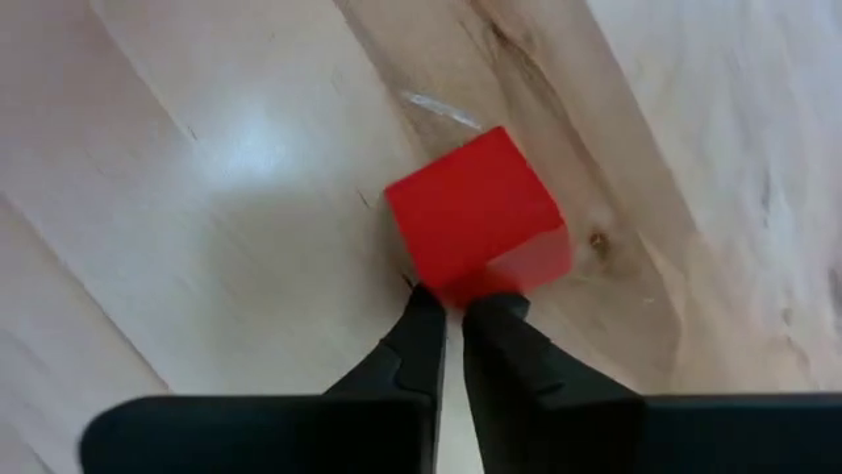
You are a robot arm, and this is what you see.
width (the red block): 3 cm.
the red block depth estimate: 9 cm.
